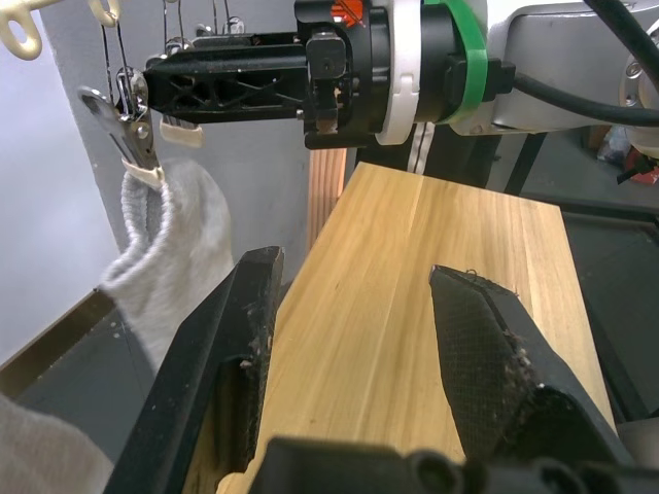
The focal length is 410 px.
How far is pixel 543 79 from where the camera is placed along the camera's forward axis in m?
0.152

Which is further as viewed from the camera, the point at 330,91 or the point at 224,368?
the point at 330,91

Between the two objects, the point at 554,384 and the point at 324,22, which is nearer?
the point at 554,384

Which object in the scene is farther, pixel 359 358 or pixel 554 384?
pixel 359 358

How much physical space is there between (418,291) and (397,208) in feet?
0.485

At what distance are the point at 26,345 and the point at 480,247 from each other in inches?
36.81

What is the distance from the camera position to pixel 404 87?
143 mm

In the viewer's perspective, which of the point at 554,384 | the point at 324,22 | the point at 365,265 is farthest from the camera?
the point at 365,265

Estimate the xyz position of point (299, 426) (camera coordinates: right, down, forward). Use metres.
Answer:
(-0.022, 0.132, 0.301)

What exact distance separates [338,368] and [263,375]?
28.1 centimetres

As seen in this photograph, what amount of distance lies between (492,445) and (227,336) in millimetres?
48

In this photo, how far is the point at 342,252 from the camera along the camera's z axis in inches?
17.70

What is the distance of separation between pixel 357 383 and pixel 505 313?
0.890 ft

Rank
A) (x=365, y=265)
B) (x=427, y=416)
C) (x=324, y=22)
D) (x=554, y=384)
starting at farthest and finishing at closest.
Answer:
(x=365, y=265), (x=427, y=416), (x=324, y=22), (x=554, y=384)

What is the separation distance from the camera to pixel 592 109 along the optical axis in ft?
0.456

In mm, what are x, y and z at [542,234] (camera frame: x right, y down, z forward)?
(249, -18, 468)

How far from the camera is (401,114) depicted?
15.0cm

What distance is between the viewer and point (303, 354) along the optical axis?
0.349 meters

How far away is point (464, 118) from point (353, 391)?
0.761ft

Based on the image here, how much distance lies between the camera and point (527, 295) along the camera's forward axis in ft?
1.288

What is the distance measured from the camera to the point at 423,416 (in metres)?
0.302

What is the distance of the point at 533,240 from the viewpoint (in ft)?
1.505

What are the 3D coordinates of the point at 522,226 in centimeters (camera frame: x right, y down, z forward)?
(23.2, -2.7, 48.1)
